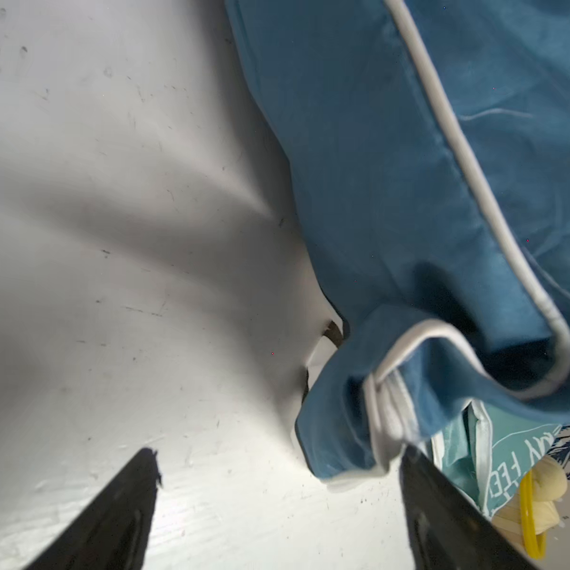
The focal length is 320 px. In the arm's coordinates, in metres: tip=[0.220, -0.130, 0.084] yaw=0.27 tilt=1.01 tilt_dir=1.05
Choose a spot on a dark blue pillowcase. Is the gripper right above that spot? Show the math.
Dark blue pillowcase: pixel (438, 197)
Spot straight below the gripper: (160, 422)
Error right in the image ≈ 0.013 m
Error up in the image ≈ 0.069 m
Image right, in the arm's axes = (cos(yaw), sin(yaw)) = (cos(0.27), sin(0.27)) = (0.964, 0.267)
Image up, in the arm's axes = (-sin(yaw), cos(yaw)) = (-0.267, 0.964)
Move = error right × image right + error up × image up = 0.013 × (0.964, 0.267) + 0.069 × (-0.267, 0.964) = (-0.006, 0.070) m
New position = tip + move = (0.220, -0.130) + (-0.006, 0.070) = (0.214, -0.060) m
Distance to move = √((-0.006)² + 0.070²) = 0.070 m
Lined up (within 0.02 m)? 0.070 ≥ 0.02, so no
